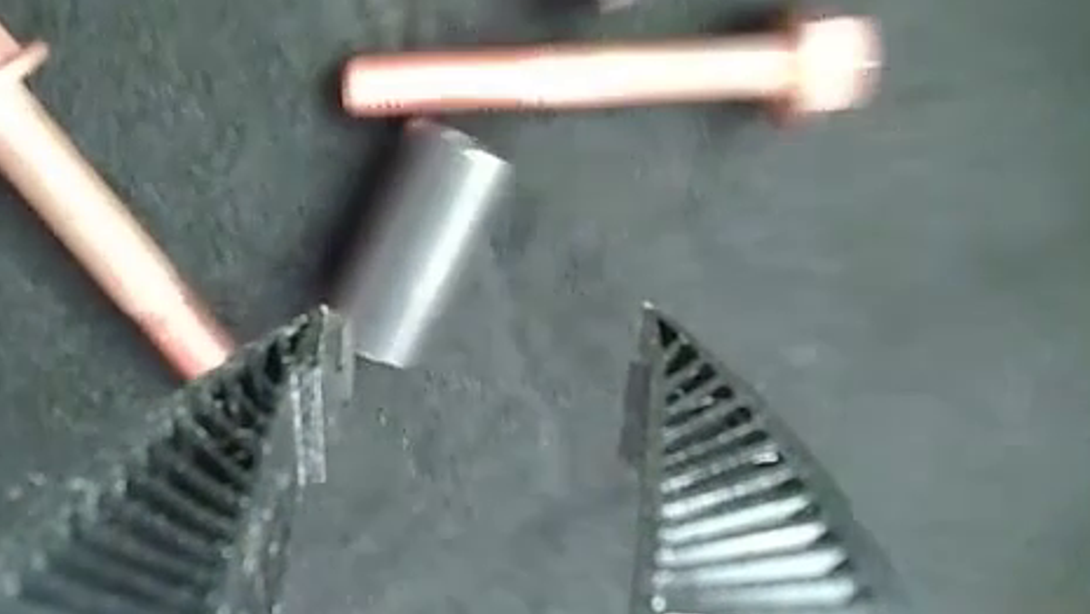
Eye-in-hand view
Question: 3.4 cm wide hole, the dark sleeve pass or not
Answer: yes

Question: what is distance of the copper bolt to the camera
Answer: approximately 16.6 cm

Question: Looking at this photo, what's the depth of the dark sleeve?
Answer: approximately 17.8 cm

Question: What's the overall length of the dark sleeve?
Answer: approximately 4.2 cm

